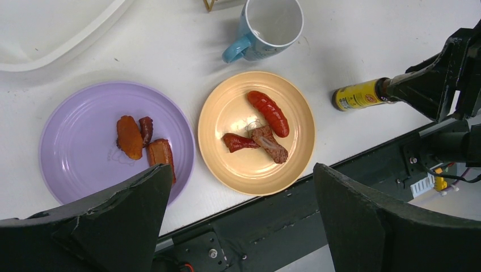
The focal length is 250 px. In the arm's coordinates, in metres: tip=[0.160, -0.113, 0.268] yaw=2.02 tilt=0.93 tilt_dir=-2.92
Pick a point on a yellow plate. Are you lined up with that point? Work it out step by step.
Yellow plate: pixel (244, 169)
Spot straight below the gripper: (197, 153)
Error right in the picture: about 0.075 m
Error up in the picture: about -0.027 m
Picture right, in the arm's axes = (cos(yaw), sin(yaw)) = (cos(2.02), sin(2.02)) = (-0.434, 0.901)
Picture up, in the arm's axes = (-sin(yaw), cos(yaw)) = (-0.901, -0.434)
Move = error right * picture right + error up * picture up = 0.075 * (-0.434, 0.901) + (-0.027) * (-0.901, -0.434) = (-0.008, 0.079) m
Target = tip + move = (0.160, -0.113) + (-0.008, 0.079) = (0.152, -0.034) m
Distance to move = sqrt((-0.008)^2 + 0.079^2) = 0.079 m
Lined up (within 0.02 m)? 0.079 >= 0.02, so no
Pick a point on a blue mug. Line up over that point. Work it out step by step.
Blue mug: pixel (271, 24)
Spot straight below the gripper: (197, 153)
Error right in the picture: about 0.107 m
Error up in the picture: about 0.201 m
Picture right, in the arm's axes = (cos(yaw), sin(yaw)) = (cos(2.02), sin(2.02)) = (-0.434, 0.901)
Picture up, in the arm's axes = (-sin(yaw), cos(yaw)) = (-0.901, -0.434)
Move = error right * picture right + error up * picture up = 0.107 * (-0.434, 0.901) + 0.201 * (-0.901, -0.434) = (-0.228, 0.009) m
Target = tip + move = (0.160, -0.113) + (-0.228, 0.009) = (-0.068, -0.104) m
Distance to move = sqrt((-0.228)^2 + 0.009^2) = 0.228 m
Lined up to begin with (within 0.02 m)? 0.228 >= 0.02, so no
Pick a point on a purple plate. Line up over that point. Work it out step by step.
Purple plate: pixel (85, 165)
Spot straight below the gripper: (197, 153)
Error right in the picture: about -0.156 m
Error up in the picture: about -0.016 m
Picture right, in the arm's axes = (cos(yaw), sin(yaw)) = (cos(2.02), sin(2.02)) = (-0.434, 0.901)
Picture up, in the arm's axes = (-sin(yaw), cos(yaw)) = (-0.901, -0.434)
Move = error right * picture right + error up * picture up = -0.156 * (-0.434, 0.901) + (-0.016) * (-0.901, -0.434) = (0.082, -0.134) m
Target = tip + move = (0.160, -0.113) + (0.082, -0.134) = (0.242, -0.247) m
Distance to move = sqrt(0.082^2 + (-0.134)^2) = 0.157 m
Lined up to begin with (within 0.02 m)? 0.157 >= 0.02, so no
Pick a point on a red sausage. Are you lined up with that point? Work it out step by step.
Red sausage: pixel (261, 101)
Spot straight below the gripper: (197, 153)
Error right in the picture: about 0.097 m
Error up in the picture: about 0.082 m
Picture right, in the arm's axes = (cos(yaw), sin(yaw)) = (cos(2.02), sin(2.02)) = (-0.434, 0.901)
Picture up, in the arm's axes = (-sin(yaw), cos(yaw)) = (-0.901, -0.434)
Move = error right * picture right + error up * picture up = 0.097 * (-0.434, 0.901) + 0.082 * (-0.901, -0.434) = (-0.116, 0.052) m
Target = tip + move = (0.160, -0.113) + (-0.116, 0.052) = (0.044, -0.061) m
Distance to move = sqrt((-0.116)^2 + 0.052^2) = 0.127 m
Lined up (within 0.02 m)? 0.127 >= 0.02, so no
